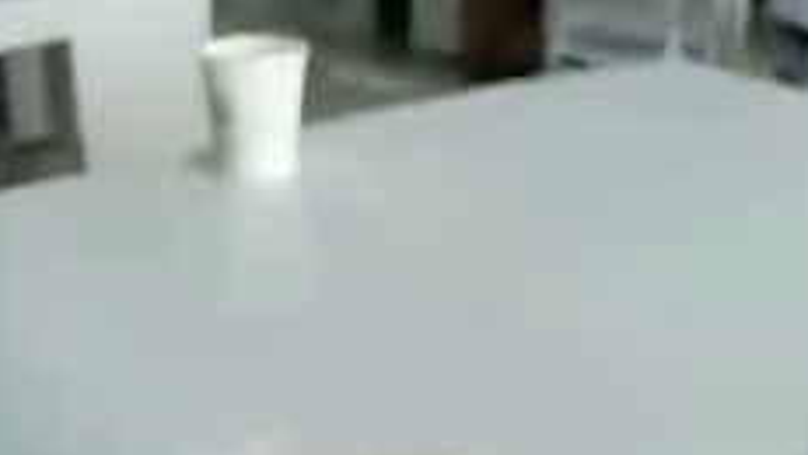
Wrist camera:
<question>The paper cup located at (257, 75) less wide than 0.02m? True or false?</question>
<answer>false</answer>
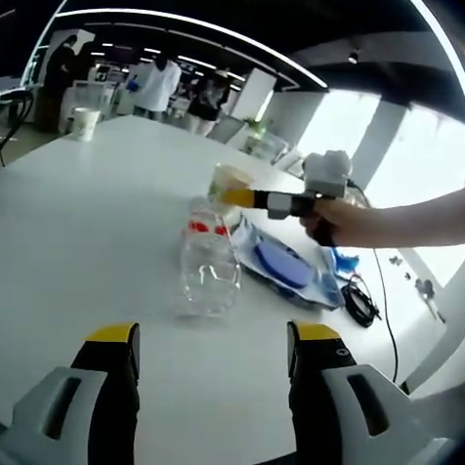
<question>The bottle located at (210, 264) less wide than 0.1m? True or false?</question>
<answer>true</answer>
